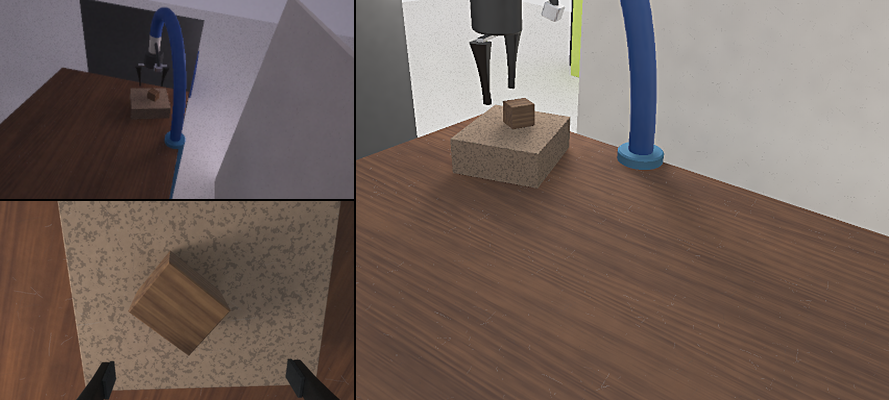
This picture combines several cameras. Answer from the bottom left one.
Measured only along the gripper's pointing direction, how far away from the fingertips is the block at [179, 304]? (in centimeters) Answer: The block at [179, 304]: 1.1 centimeters.
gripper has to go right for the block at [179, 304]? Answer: No
